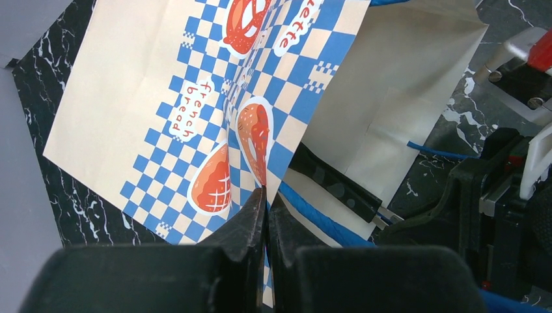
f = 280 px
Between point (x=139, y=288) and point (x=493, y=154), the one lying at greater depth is point (x=493, y=154).
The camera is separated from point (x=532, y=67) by 121 mm.
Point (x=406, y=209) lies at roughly 274 mm from the camera.
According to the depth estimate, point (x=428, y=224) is 183 mm from the camera.
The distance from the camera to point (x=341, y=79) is 308 mm.
